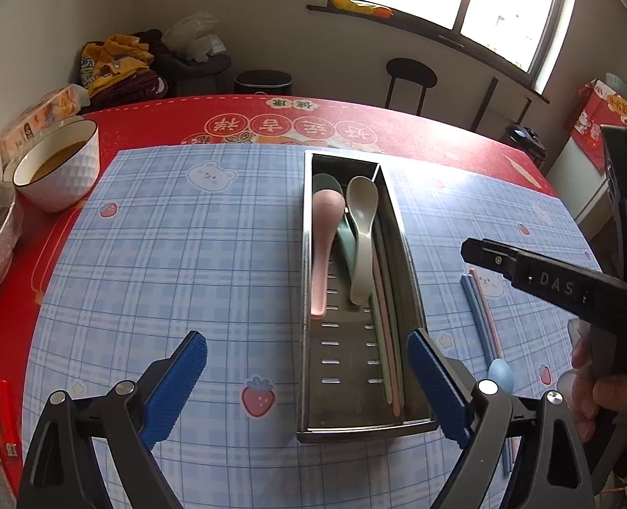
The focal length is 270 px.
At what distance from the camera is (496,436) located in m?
0.046

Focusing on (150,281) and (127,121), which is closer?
(150,281)

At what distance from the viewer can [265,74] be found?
0.943m

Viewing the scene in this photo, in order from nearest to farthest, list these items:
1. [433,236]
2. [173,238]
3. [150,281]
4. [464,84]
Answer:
[150,281]
[173,238]
[433,236]
[464,84]

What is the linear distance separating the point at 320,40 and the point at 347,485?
1.324 m

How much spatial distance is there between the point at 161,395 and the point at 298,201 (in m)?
0.260

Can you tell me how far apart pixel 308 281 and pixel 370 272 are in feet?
0.210

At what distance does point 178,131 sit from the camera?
36.8 cm

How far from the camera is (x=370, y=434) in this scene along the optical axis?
0.450 feet

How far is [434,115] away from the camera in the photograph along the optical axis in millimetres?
1227

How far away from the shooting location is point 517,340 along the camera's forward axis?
0.764 ft

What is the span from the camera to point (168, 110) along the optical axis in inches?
16.28

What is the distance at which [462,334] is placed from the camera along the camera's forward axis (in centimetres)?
23.2

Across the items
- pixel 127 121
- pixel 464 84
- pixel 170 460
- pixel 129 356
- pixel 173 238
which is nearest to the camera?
pixel 170 460

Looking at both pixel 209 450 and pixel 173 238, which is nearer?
pixel 209 450

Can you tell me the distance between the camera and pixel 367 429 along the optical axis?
14.0cm

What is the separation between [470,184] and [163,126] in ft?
1.757

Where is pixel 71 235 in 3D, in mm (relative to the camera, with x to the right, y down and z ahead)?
(-286, -23, 225)

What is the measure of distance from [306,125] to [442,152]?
0.262 metres

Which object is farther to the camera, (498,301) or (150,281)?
(498,301)

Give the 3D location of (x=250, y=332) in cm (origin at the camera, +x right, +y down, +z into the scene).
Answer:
(-5.0, 6.3, 20.7)

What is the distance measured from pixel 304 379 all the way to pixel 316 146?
1.075 feet

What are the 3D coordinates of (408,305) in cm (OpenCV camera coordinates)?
(7.8, 4.1, 20.9)
